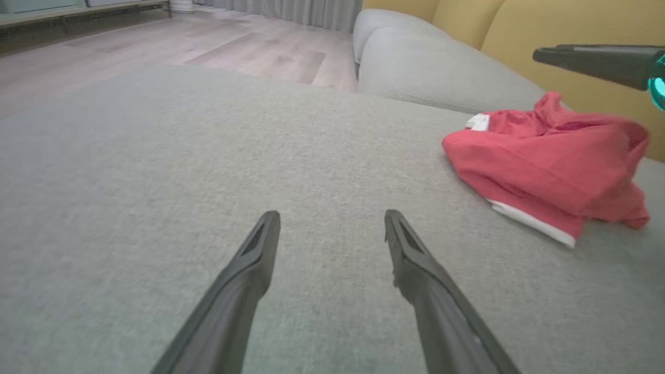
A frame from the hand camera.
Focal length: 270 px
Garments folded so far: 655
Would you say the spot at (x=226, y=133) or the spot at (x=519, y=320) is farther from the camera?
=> In terms of distance to the camera, between the spot at (x=226, y=133) and the spot at (x=519, y=320) the larger belongs to the spot at (x=226, y=133).
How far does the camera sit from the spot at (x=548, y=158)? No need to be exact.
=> The spot at (x=548, y=158) appears at a camera distance of 19 cm.
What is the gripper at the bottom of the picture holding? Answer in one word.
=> Nothing
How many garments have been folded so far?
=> So far, 655 garments have been folded.
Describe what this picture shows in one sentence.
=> Two dark gripper fingers reach over a grey surface where a crumpled red garment with white trim lies to the right, with a grey and yellow sofa and a wooden floor behind.
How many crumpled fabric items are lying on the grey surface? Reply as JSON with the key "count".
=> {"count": 1}
